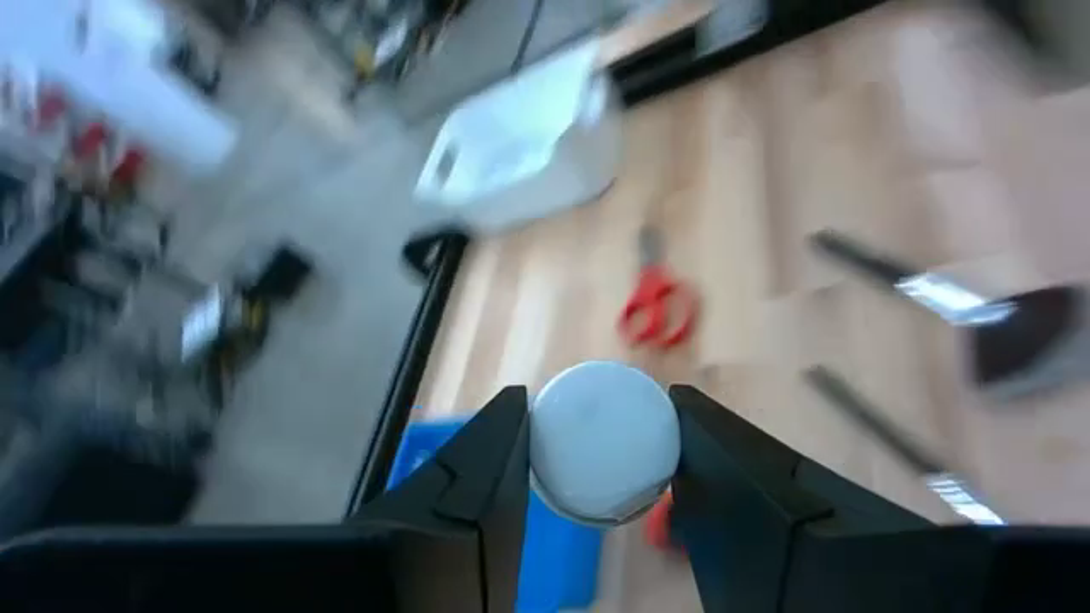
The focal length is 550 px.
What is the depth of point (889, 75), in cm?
40.9
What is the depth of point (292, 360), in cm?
262.4
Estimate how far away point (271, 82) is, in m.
5.077
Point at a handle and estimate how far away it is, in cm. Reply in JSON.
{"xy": [883, 269], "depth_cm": 32.3}
